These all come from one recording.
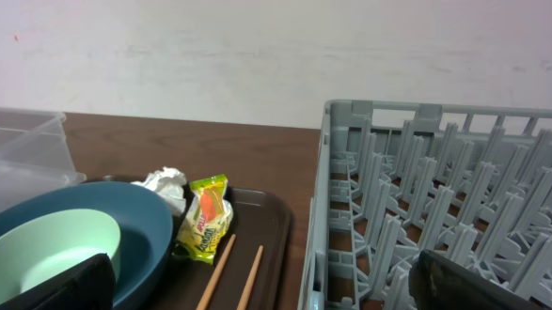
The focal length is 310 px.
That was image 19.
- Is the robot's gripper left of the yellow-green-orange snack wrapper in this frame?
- no
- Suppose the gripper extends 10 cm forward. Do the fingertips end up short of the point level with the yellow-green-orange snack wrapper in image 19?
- yes
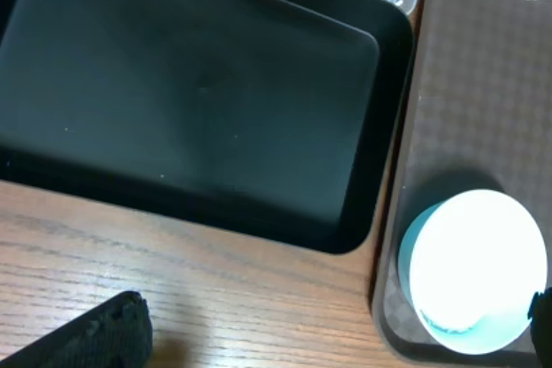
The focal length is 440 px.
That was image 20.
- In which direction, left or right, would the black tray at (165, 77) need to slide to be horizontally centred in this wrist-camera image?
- right
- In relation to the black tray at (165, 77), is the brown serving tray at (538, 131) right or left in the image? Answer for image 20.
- right
